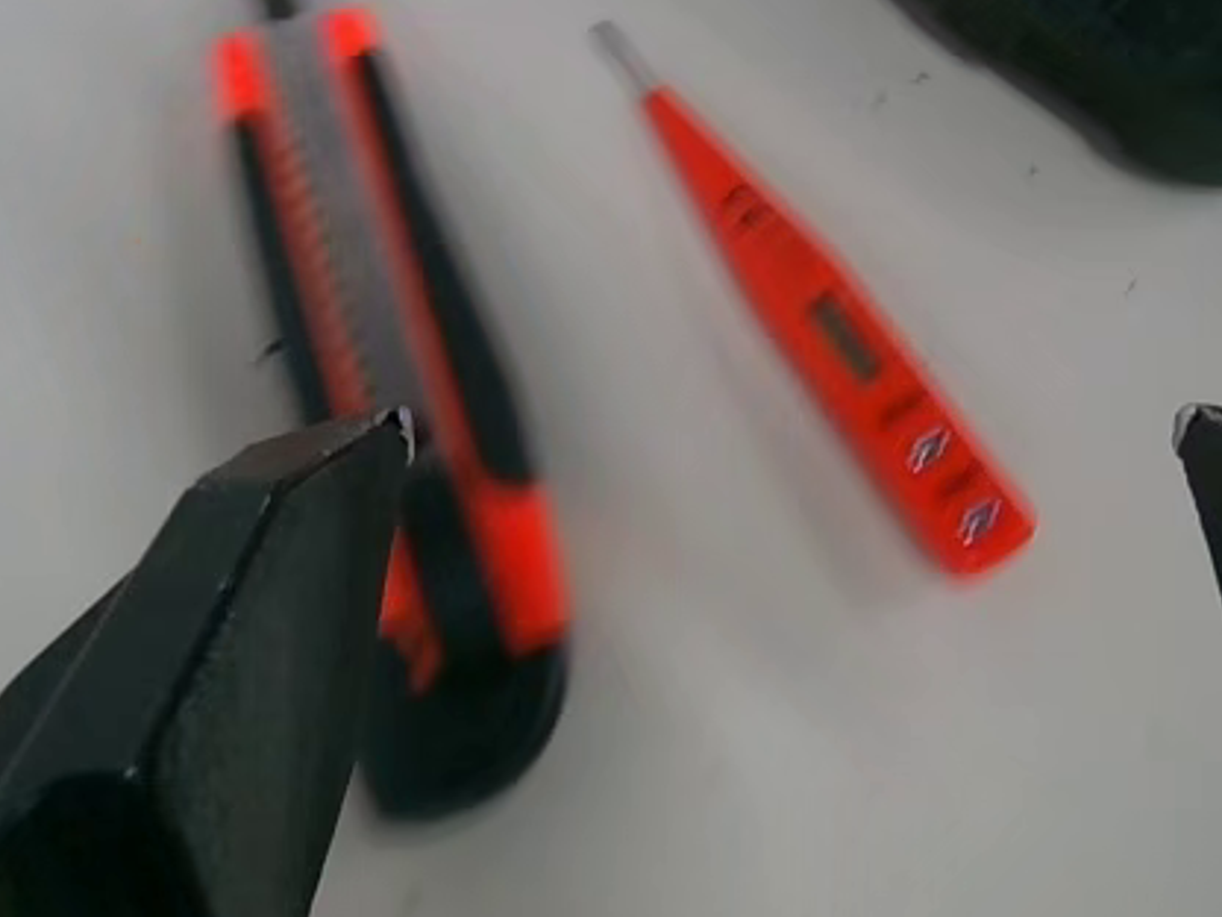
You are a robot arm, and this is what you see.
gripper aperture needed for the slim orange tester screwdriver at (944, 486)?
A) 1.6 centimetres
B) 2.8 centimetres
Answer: A
